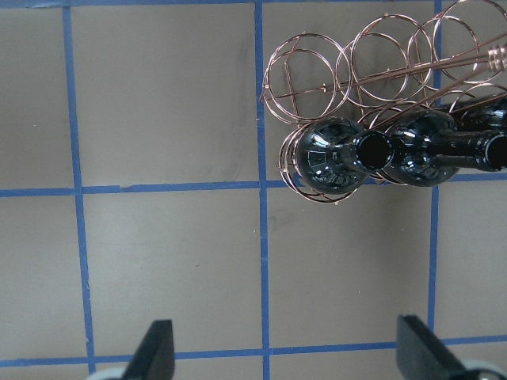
- required lateral move for the bottle near x=326, y=172: right
- the bottle near x=326, y=172 vertical displacement from TCP boresight, wrist camera (cm): up 5.9
- the bottle near x=326, y=172 along-axis offset from fingertips (cm): 16.6
